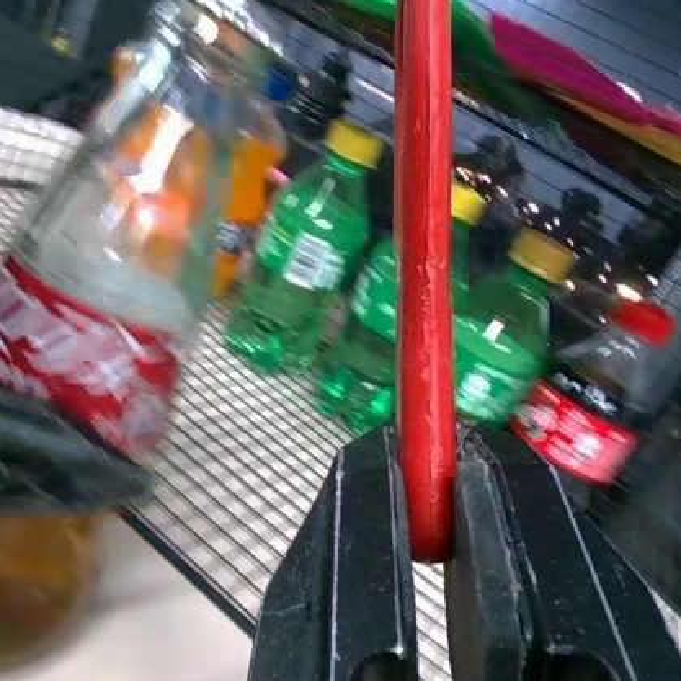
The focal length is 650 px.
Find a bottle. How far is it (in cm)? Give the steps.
Position in the image: (316, 231)
Endpoints: (254, 362), (362, 132)
Span in pixels = √((362 - 254)² + (362 - 132)²) = 254 px
Physical span ≈ 15.7 cm
Distance from the camera = focal length · physical span / span in pixels = 650 · 15.7 / 254 = 40.2 cm
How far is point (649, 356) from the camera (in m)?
0.33
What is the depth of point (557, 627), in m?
0.06
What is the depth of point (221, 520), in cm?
27.4
